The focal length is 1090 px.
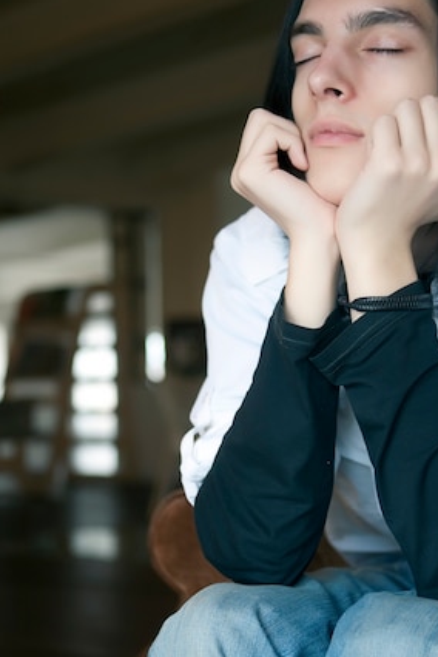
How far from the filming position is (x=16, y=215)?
12.2 metres

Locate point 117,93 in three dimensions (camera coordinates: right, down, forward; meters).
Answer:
(-0.91, -2.11, 9.94)

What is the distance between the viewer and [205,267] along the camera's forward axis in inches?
449

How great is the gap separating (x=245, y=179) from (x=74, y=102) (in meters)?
9.25

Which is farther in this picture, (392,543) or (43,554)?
(43,554)

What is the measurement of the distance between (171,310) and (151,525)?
992 centimetres

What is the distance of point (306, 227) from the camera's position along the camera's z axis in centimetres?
121

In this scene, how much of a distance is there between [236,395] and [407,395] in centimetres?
32

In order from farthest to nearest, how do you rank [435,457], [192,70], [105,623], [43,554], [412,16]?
[192,70], [43,554], [105,623], [412,16], [435,457]

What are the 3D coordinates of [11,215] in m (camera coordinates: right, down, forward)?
(-2.29, -1.25, 12.19)

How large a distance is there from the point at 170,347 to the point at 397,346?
253 inches

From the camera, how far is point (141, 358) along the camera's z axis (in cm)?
1105

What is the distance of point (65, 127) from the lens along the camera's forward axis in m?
10.3

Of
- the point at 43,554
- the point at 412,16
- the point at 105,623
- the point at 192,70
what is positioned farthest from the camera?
the point at 192,70

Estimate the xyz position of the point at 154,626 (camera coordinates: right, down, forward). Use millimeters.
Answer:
(-201, 933, 3384)

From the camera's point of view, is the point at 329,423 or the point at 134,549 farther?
the point at 134,549

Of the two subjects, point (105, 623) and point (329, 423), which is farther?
point (105, 623)

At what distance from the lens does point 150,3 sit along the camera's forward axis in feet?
22.6

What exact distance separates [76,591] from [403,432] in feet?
10.6

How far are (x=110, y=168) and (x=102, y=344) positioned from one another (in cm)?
203

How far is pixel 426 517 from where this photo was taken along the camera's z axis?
1.01 metres

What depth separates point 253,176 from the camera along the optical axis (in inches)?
49.6

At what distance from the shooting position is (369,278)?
109cm
